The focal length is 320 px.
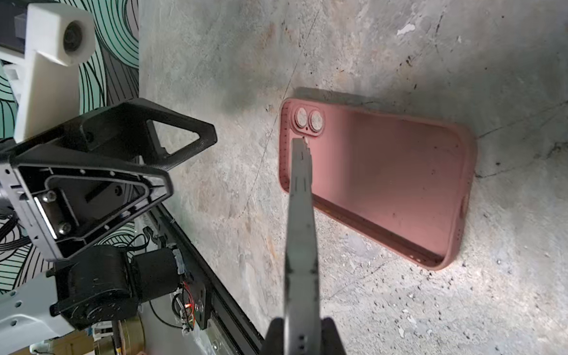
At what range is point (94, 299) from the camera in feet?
1.32

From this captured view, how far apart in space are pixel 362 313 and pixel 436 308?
0.06 m

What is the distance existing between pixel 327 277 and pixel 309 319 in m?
0.19

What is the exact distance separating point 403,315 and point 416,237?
0.05 metres

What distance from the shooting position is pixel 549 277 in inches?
5.38

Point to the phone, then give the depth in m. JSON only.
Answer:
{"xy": [394, 170], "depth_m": 0.191}

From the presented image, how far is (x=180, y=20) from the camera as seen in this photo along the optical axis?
1.437ft

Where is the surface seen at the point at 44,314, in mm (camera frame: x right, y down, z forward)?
(-266, 141, 389)

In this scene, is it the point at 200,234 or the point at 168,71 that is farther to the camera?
the point at 168,71

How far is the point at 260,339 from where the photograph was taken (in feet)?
1.16

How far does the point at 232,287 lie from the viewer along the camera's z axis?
0.39m

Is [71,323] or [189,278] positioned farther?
[189,278]

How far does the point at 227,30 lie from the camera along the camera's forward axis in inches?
13.28

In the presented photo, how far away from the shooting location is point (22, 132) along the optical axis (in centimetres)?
21.8

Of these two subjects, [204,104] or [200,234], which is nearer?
[204,104]

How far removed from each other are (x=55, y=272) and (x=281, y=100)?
13.96 inches

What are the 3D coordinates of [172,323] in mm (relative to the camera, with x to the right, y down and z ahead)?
(-187, 231, 584)

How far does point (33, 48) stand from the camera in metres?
0.20
